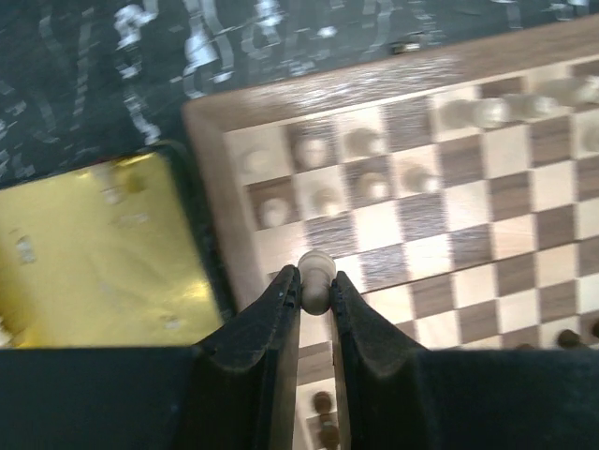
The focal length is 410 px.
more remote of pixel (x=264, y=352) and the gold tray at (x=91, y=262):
The gold tray at (x=91, y=262)
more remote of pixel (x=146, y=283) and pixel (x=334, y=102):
Pixel (x=146, y=283)
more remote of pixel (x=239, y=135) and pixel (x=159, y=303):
Pixel (x=159, y=303)
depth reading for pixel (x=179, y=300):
29 cm
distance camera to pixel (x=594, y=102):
24 cm
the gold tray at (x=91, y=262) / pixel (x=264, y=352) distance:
24 cm
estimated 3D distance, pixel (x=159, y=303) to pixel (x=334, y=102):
18 cm
